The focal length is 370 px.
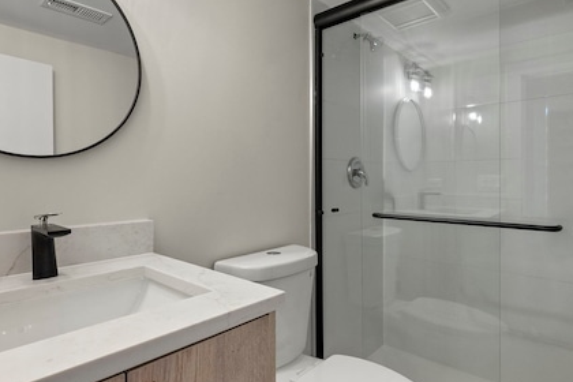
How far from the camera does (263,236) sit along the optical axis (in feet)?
5.39

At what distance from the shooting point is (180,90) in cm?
131

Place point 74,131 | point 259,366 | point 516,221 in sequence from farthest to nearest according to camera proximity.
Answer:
point 516,221
point 74,131
point 259,366

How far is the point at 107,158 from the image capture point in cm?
111

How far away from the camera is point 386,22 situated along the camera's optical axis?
191 cm

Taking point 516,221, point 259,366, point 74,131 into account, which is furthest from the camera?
point 516,221

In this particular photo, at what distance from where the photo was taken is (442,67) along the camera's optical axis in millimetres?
1894

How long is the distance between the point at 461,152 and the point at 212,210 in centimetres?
126

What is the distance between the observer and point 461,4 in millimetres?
1749

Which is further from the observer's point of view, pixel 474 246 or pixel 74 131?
pixel 474 246

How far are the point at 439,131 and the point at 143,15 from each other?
57.6 inches

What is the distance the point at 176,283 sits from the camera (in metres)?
0.91

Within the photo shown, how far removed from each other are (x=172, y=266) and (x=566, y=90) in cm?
175

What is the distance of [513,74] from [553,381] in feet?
4.60

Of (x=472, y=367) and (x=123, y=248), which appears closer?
(x=123, y=248)

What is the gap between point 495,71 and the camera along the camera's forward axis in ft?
5.84

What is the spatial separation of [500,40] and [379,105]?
0.60 metres

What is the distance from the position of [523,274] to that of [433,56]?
115 cm

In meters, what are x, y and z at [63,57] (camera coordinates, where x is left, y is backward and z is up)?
(0.63, -1.02, 0.38)

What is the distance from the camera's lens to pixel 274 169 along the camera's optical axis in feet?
5.56

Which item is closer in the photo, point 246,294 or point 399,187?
point 246,294

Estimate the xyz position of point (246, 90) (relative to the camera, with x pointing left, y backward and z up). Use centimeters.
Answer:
(17, -156, 42)

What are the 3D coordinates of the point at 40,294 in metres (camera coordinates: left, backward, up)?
(0.58, -0.85, -0.24)
